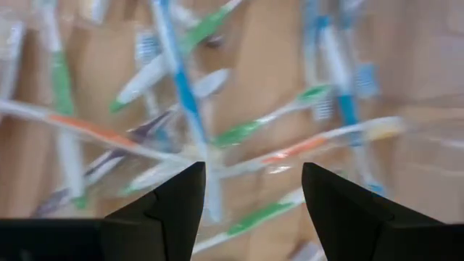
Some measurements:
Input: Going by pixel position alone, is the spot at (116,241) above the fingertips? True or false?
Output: False.
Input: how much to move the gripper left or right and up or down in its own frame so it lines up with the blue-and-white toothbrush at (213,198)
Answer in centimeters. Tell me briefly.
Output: Shift 2.5 centimeters left and 6.5 centimeters down.
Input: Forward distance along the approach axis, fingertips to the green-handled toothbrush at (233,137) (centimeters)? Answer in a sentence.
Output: Along the tool axis, the green-handled toothbrush at (233,137) sits beyond the tool tip by 8.4 centimeters.
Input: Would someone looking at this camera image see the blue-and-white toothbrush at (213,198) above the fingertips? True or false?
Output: False.
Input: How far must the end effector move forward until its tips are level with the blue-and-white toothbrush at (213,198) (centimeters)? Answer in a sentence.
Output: Projected onto the approach axis, the distance from the fingertips to the blue-and-white toothbrush at (213,198) comes to 6.8 centimeters.
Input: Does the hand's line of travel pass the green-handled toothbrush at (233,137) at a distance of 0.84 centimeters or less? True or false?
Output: False
